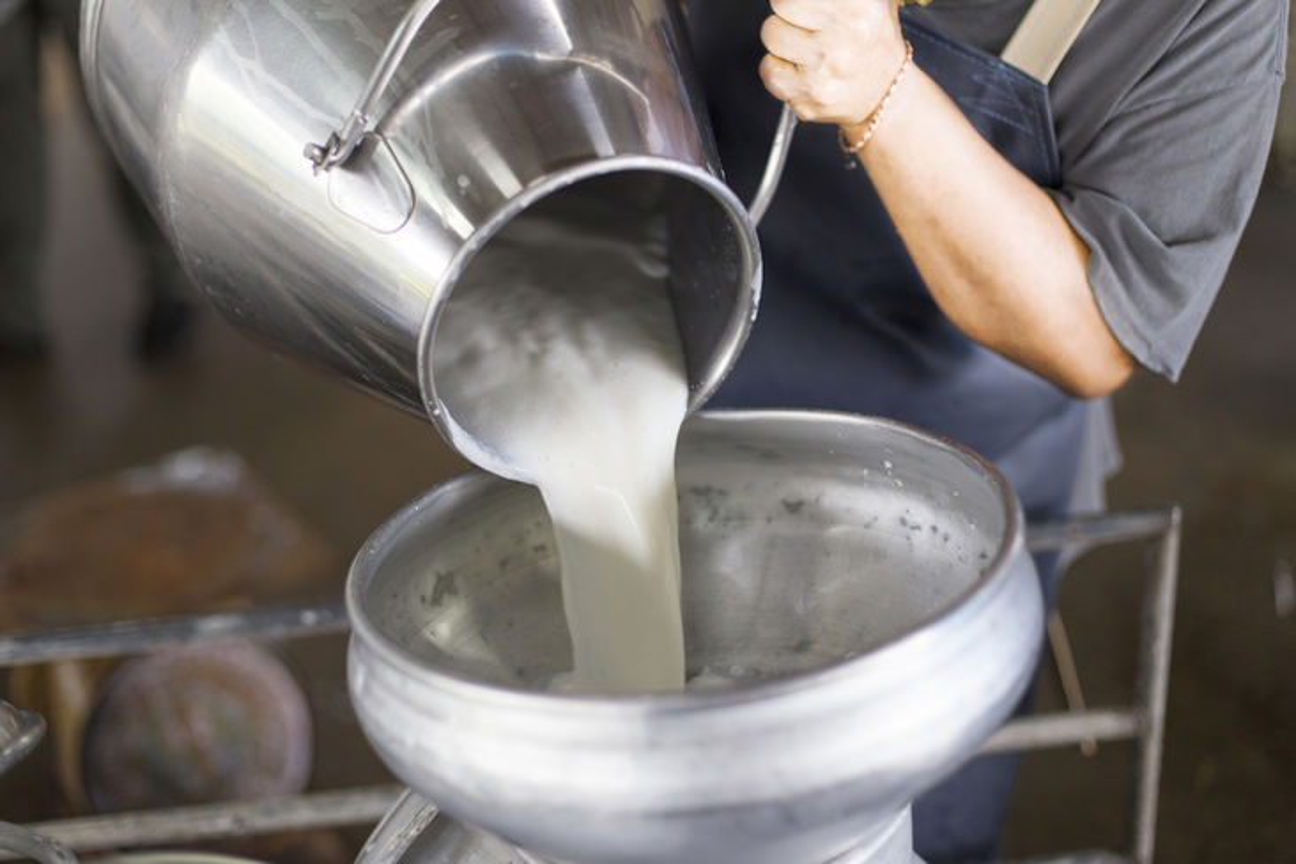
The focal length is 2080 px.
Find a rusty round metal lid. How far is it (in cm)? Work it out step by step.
Location: (197, 730)
Edge pixels: (84, 749), (308, 710)
Size in the image = √((308 − 84)² + (749 − 710)²) = 227 px
True size ≈ 21.7 cm
Distance = focal length × true size ÷ size in the image = 2080 × 21.7 ÷ 227 = 198.8 cm
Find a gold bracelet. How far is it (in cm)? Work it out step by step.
Location: (877, 110)
Edge pixels: (847, 153), (912, 45)
Size in the image = √((912 − 847)² + (153 − 45)²) = 126 px
True size ≈ 6.8 cm
Distance = focal length × true size ÷ size in the image = 2080 × 6.8 ÷ 126 = 112.3 cm
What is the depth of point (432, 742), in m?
0.882
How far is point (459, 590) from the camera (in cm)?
108.6
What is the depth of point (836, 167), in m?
1.343
